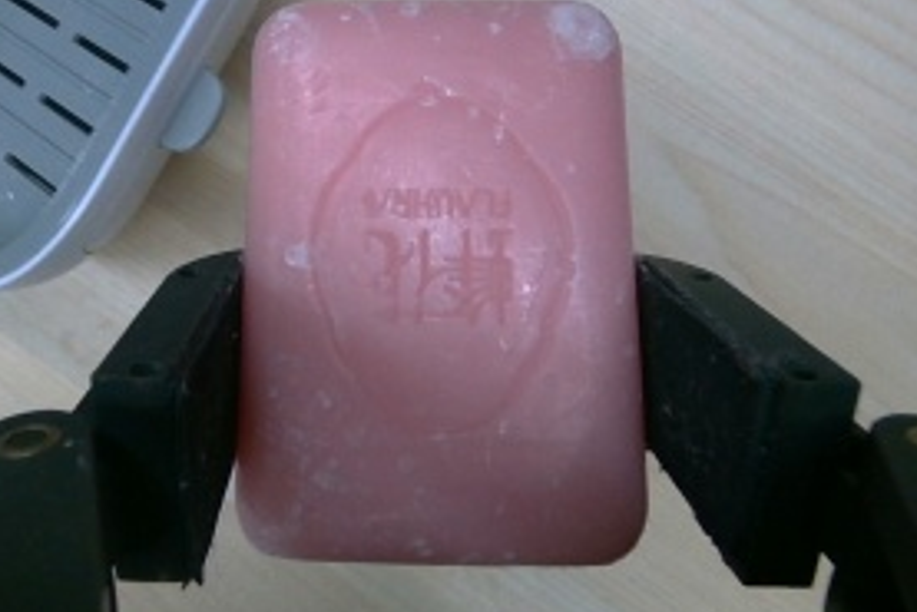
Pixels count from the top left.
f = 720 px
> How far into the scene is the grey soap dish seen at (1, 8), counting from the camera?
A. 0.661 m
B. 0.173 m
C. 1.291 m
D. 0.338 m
B
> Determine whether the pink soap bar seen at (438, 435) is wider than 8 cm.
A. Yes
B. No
B
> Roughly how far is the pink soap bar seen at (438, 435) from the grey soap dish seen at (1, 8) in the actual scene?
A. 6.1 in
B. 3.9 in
A
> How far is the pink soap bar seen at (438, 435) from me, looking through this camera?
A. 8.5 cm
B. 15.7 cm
A
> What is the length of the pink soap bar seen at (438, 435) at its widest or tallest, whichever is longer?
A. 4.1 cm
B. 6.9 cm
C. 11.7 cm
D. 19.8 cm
B
